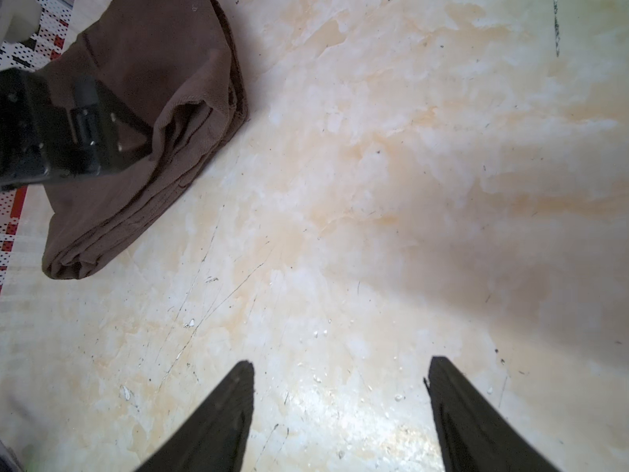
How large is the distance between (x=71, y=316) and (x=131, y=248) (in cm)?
13.7

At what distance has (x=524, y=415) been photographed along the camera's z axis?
0.431 feet

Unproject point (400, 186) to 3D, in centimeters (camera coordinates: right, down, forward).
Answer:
(6.2, -3.3, 18.4)

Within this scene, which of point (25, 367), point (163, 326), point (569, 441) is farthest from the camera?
point (25, 367)

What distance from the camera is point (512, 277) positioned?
0.468 ft

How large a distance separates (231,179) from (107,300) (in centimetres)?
21.9

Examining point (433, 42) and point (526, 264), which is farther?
point (433, 42)

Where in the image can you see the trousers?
[143, 77]

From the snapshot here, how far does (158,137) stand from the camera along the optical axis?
0.260 metres

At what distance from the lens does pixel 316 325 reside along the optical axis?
199 millimetres

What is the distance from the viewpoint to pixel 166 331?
0.281 m

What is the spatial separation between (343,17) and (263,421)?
12.68 inches

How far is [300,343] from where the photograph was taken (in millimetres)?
204

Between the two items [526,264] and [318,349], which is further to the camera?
[318,349]

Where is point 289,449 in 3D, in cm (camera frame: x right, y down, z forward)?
(-1.7, 14.4, 19.5)

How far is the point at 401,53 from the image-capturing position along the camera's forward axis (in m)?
0.199

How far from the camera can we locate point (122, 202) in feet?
1.000

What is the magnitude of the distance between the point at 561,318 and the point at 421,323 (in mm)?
72
